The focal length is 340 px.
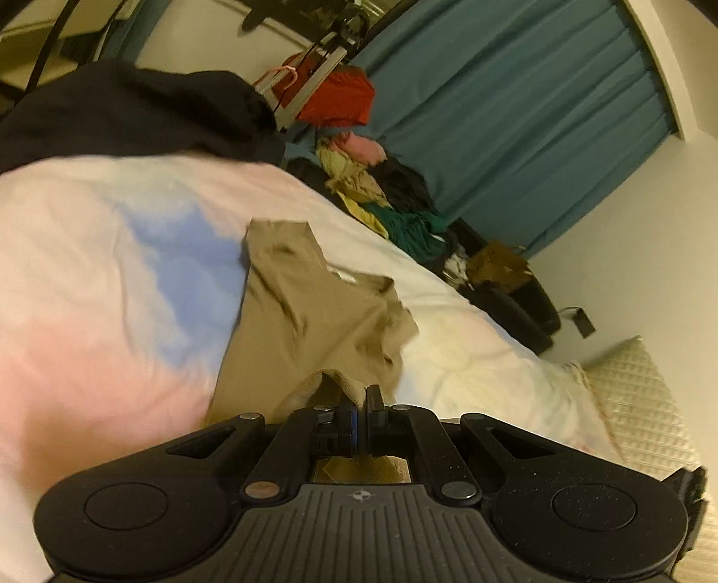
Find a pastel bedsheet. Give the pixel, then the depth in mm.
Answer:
(90, 251), 254 mm

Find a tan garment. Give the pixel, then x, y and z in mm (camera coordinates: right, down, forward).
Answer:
[310,310], at (-62, -2, 400)

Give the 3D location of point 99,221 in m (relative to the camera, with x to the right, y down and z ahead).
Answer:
(-0.290, -0.099, 0.274)

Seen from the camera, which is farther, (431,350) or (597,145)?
(597,145)

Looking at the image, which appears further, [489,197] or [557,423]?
[489,197]

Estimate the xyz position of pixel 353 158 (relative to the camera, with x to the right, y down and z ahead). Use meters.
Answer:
(-0.034, -0.645, 1.302)

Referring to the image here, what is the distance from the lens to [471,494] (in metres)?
0.057

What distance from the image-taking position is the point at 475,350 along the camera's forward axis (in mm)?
756

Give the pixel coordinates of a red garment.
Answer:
[341, 97]

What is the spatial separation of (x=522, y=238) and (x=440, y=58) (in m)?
1.252

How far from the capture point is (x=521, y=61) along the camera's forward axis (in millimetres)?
1149

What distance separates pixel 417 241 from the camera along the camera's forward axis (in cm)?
132.0

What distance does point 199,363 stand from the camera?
0.289 metres

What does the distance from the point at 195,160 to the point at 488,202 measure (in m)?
1.687

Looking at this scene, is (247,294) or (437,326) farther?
(437,326)

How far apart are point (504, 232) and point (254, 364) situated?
1.955 m

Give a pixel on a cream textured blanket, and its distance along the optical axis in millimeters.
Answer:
[637, 404], 1069 millimeters

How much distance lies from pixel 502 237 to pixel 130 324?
2073 mm

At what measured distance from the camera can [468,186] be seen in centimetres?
167.1

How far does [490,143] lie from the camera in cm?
149.5

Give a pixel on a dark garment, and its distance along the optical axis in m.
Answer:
[135,112], 0.310 m

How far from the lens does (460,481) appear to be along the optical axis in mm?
62
